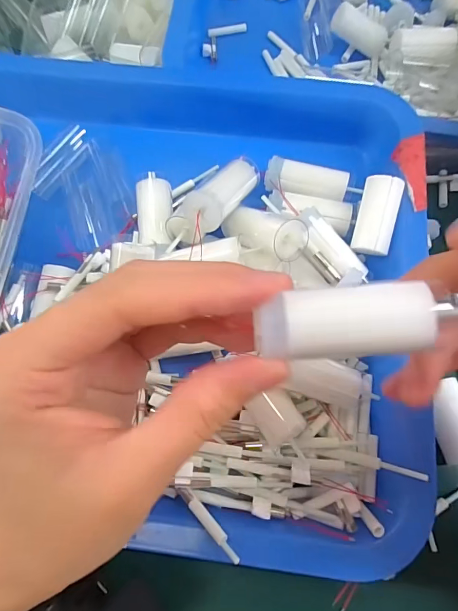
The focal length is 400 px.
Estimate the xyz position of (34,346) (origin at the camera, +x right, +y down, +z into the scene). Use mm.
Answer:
(-50, 11, 103)

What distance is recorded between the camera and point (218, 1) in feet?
1.057

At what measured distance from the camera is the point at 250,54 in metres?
0.303

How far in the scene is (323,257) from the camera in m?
0.208

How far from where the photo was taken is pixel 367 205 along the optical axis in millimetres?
219

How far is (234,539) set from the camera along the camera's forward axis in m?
0.177

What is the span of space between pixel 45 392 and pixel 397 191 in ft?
0.637

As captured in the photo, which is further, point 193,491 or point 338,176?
point 338,176

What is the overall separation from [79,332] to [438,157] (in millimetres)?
284

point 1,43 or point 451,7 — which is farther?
point 1,43

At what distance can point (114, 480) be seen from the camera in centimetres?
10.7

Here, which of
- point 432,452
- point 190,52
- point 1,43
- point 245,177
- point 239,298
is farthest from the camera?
point 1,43

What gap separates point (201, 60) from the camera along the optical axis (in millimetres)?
298

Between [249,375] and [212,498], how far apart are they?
9.9 centimetres

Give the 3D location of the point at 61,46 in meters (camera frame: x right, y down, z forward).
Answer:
(-0.130, -0.201, 0.314)

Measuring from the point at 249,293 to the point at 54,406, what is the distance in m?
0.062

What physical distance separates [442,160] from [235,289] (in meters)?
0.254

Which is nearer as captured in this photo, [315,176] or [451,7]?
[315,176]

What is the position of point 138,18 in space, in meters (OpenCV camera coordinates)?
(-0.070, -0.222, 0.313)

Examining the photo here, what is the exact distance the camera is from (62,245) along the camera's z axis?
0.773ft

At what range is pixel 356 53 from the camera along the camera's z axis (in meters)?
0.311

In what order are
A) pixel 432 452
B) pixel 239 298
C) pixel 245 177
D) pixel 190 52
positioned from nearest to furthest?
pixel 239 298 → pixel 432 452 → pixel 245 177 → pixel 190 52
